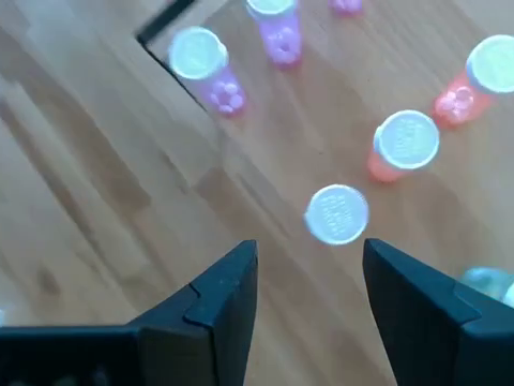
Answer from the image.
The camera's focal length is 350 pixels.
How wide is one of the bottles, for grasping purposes?
Approximately 1.1 in.
